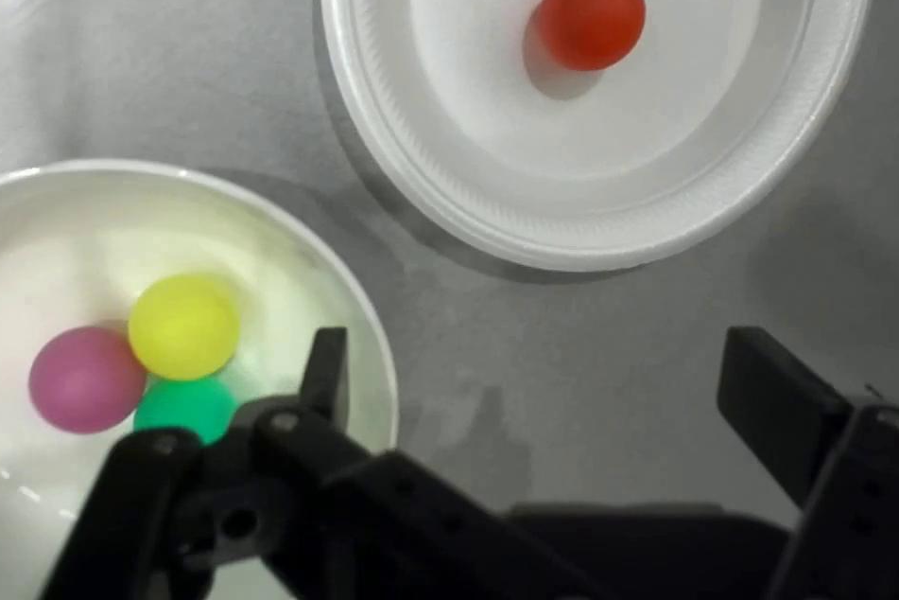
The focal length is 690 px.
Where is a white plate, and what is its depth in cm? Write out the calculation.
Location: (594, 221)
Edges: (341, 95), (838, 95)
Apparent span = 838 − 341 = 497 px
Real span ≈ 20.5 cm
Distance from the camera = focal length × real span ÷ apparent span = 690 × 20.5 ÷ 497 = 28.5 cm
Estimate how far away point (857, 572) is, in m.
0.075
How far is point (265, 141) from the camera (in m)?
0.281
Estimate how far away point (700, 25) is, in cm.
29.6
